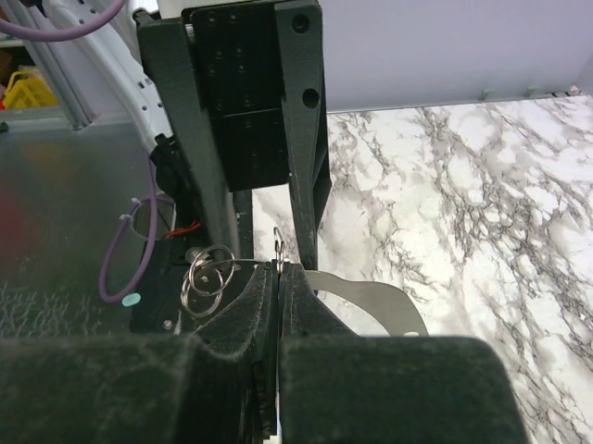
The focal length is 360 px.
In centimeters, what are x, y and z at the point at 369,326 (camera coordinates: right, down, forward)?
(8.4, 12.4, 43.8)

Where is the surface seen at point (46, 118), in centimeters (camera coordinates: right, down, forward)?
(-50.3, -21.1, 71.5)

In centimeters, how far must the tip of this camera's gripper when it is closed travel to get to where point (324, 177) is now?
8.6

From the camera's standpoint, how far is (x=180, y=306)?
1.487 feet

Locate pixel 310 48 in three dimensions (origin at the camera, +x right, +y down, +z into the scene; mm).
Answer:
(5, -81, 165)

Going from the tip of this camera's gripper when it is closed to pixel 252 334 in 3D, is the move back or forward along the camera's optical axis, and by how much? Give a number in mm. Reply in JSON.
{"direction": "back", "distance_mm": 73}

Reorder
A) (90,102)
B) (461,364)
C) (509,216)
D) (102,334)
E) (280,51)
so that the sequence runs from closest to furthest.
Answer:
(461,364) → (280,51) → (102,334) → (509,216) → (90,102)

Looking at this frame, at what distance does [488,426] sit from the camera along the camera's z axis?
0.028m

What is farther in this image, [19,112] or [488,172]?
[19,112]

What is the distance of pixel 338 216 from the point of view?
1.806ft

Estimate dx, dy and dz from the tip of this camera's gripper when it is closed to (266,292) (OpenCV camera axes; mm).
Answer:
(-4, 0, -43)

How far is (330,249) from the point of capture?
0.513m

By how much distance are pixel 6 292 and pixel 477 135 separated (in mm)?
789

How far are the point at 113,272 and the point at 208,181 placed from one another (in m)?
0.398

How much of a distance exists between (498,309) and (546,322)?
0.056m

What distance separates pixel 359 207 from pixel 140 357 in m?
0.540

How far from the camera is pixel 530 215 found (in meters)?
0.543

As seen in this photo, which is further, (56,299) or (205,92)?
(56,299)

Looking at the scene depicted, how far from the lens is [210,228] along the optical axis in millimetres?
163

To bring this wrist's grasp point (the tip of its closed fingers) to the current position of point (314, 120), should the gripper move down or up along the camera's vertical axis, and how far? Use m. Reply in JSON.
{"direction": "up", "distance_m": 0.068}

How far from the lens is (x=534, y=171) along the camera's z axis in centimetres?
60.3

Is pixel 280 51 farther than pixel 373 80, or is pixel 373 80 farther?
pixel 373 80

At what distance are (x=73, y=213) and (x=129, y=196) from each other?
86mm

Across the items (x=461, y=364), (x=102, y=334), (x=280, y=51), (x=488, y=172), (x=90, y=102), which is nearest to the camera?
(x=461, y=364)

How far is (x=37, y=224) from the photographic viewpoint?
0.553m

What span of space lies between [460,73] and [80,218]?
0.760m

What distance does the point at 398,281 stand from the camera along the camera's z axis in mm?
477
